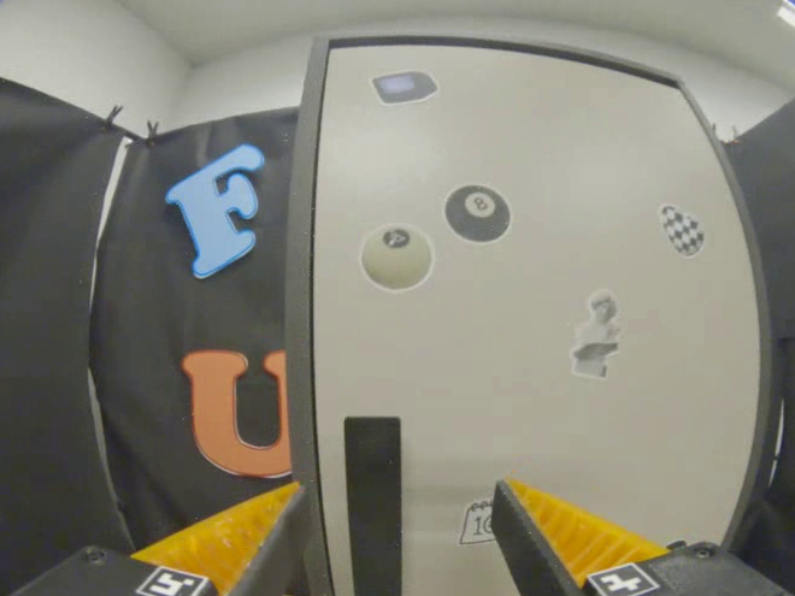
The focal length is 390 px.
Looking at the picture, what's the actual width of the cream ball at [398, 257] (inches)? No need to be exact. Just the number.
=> 2
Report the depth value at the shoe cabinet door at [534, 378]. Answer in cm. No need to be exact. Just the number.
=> 23
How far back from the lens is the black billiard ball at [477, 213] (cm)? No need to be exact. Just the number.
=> 24
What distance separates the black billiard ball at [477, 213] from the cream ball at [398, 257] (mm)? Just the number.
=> 62
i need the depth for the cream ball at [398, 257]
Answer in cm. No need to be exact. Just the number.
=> 24
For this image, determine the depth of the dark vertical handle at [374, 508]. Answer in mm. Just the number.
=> 231
